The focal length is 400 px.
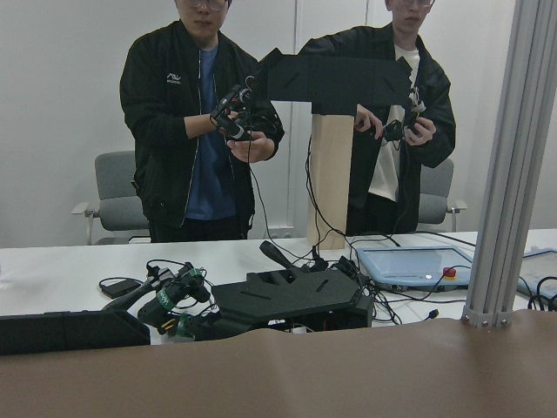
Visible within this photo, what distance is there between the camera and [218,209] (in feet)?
4.92

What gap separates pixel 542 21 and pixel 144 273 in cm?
94.7

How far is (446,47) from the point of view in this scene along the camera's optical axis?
7.946 ft

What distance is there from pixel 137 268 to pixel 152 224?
1.572 feet

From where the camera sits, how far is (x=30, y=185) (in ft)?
7.50

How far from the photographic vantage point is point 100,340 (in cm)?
54.7

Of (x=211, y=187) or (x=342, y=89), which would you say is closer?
(x=342, y=89)

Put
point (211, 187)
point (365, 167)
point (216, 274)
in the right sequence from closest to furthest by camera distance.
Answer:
1. point (216, 274)
2. point (365, 167)
3. point (211, 187)

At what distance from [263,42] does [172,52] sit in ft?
3.43

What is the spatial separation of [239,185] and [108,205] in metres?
0.96

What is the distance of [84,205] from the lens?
7.021ft

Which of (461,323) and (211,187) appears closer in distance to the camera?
(461,323)

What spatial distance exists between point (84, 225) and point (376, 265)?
6.430 ft

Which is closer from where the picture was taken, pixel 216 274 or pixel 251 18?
pixel 216 274

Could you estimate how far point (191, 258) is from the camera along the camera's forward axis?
114.1cm

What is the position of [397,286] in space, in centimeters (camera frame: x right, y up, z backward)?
(27.9, -17.8, -95.5)

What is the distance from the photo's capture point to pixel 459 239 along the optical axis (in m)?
1.27

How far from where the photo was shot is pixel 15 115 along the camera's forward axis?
2.17 m

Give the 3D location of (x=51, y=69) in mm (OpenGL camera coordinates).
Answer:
(-1206, 755, -2141)

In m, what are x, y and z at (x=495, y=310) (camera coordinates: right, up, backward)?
(0.328, -0.150, -0.612)

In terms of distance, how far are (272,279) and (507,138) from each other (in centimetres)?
42.9

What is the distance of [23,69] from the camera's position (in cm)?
211.6

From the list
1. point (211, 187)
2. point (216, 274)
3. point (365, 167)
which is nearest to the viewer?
point (216, 274)
